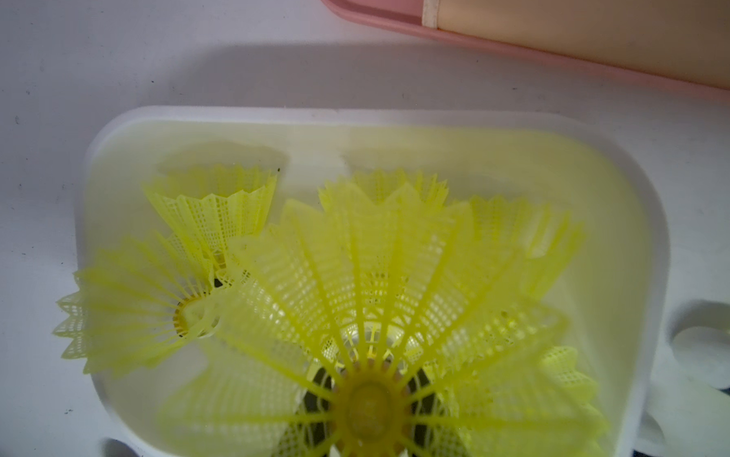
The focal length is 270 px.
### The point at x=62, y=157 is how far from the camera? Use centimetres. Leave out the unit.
20.3

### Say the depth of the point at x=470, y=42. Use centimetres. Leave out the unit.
14.3

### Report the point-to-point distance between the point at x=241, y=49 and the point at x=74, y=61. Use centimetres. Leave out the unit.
13.0

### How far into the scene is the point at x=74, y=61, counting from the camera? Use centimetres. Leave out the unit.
19.1

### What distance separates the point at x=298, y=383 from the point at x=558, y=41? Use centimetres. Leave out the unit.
17.7

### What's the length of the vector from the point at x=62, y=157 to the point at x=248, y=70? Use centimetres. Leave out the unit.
16.3

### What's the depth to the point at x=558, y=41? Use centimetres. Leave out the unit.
13.0

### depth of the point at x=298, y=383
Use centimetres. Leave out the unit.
8.7

